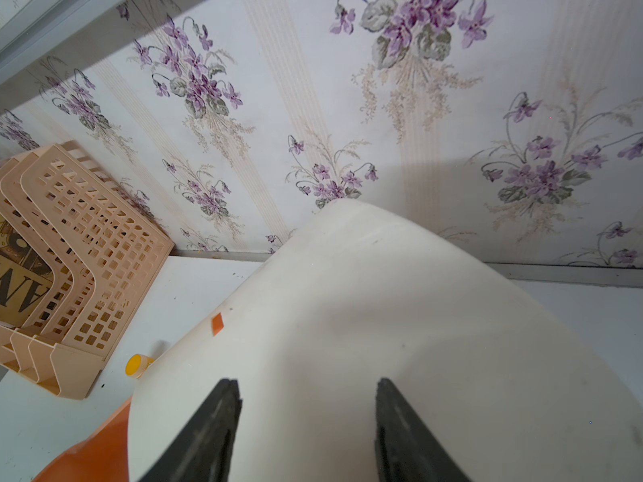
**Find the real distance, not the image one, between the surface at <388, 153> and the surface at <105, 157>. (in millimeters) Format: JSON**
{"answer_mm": 474}

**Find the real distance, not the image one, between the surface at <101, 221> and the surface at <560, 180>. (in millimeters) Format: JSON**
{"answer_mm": 671}

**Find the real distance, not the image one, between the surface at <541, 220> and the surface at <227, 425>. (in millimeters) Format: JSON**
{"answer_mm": 372}

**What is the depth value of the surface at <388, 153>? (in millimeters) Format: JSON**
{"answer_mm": 304}

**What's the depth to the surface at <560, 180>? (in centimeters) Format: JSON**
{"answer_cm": 28.3}

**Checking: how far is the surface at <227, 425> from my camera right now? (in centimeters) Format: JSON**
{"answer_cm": 8.4}

